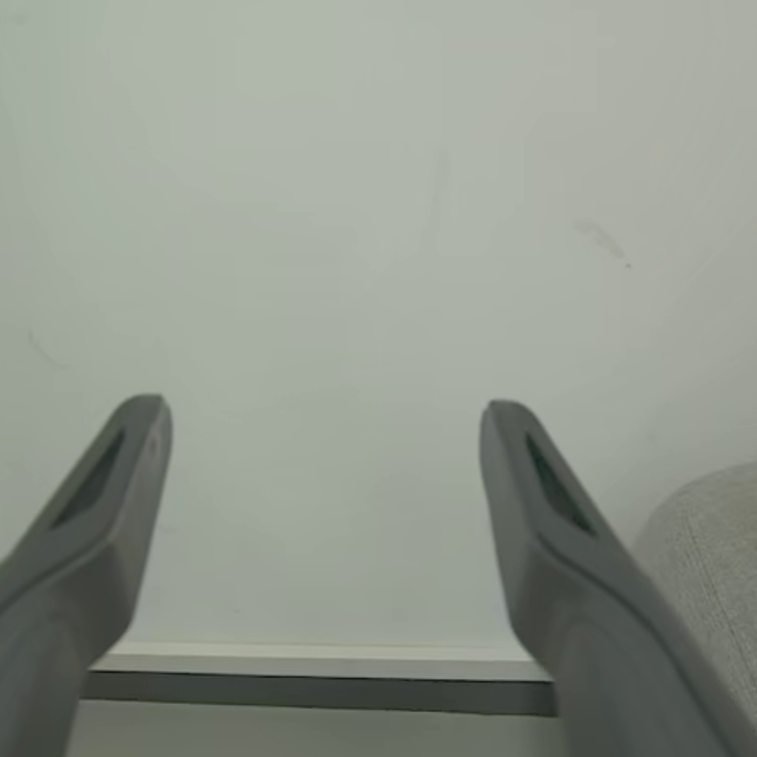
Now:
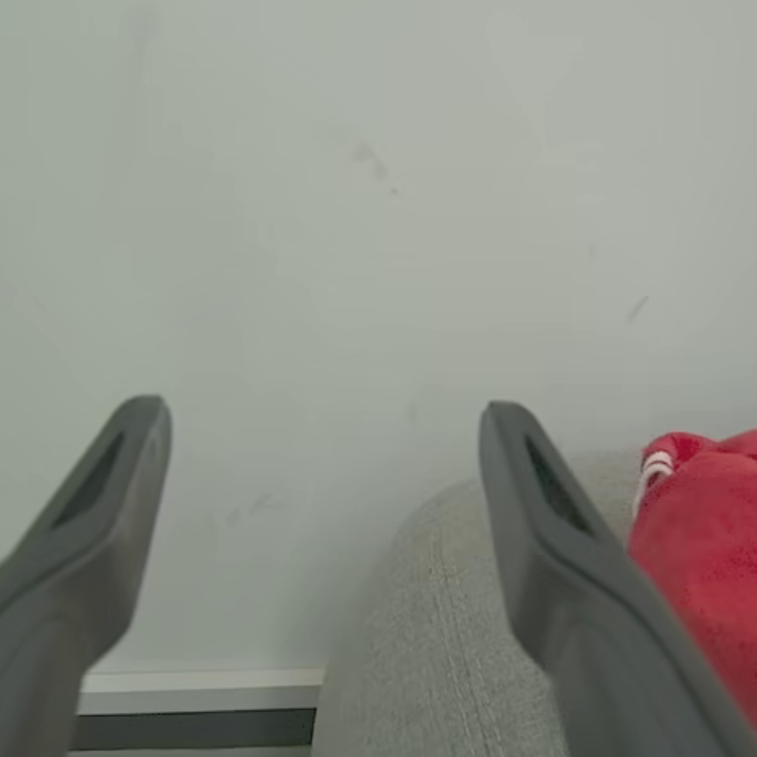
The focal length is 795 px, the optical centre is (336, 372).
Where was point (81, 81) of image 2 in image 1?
[412, 214]
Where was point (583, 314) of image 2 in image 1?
out of view
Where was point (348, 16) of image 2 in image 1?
[597, 149]
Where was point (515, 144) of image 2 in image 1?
[732, 223]
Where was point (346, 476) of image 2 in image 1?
[609, 484]
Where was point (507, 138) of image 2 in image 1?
[725, 219]
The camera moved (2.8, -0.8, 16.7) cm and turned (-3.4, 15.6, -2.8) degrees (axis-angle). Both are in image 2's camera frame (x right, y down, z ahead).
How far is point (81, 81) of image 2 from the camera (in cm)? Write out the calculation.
In image 1: (412, 214)
Lens distortion: small
Without the rotation = (412, 214) rotated by (3.4, -15.6, 2.8) degrees = (202, 161)
Shift in x = 202 - 81 = 121 px
Pixels from centre = 202 - 336 = -134 px
Depth = (focal length × move right - pixels from centre × move ahead) / shift = (795 × 2.8 - (-134) × 16.7) / 121 = (2226 - (-2237.8)) / 121 = 4463.8 / 121 = 36.9 cm
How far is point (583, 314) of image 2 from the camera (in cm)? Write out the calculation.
In image 1: out of view, so can't triangulate
Depth ≈ 43.6 cm
